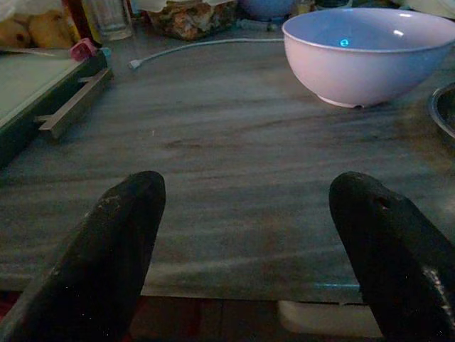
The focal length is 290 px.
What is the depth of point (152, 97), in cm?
29.9
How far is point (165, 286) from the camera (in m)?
0.144
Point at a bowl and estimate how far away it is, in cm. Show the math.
Position in the image: (263, 10)
Endpoints: (244, 10), (291, 10)
Size in the image = 291 - 244 = 47 px
True size ~ 8.2 cm
Depth = focal length * true size / size in the image = 290 * 8.2 / 47 = 50.6 cm
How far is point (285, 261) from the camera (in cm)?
14.8
